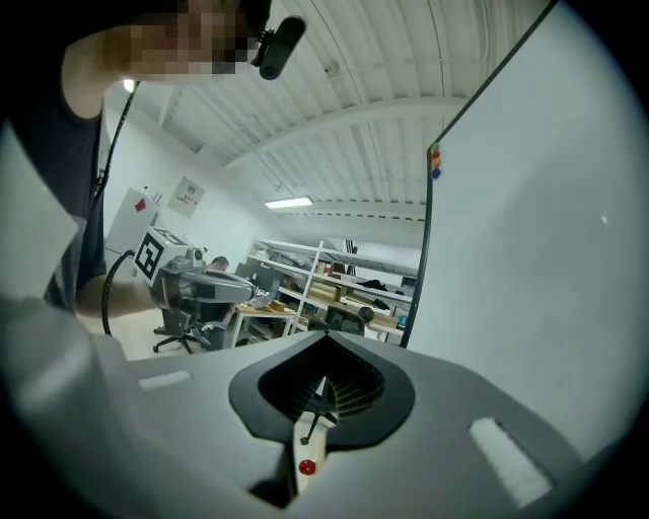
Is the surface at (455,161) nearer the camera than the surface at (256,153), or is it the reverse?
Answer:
The surface at (455,161), by the look of it.
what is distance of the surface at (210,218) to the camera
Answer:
Approximately 236 cm.
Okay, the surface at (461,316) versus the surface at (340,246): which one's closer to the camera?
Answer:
Pretty sure it's the surface at (461,316).
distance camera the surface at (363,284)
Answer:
It's 201 cm away.
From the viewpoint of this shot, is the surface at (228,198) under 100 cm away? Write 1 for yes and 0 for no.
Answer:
0
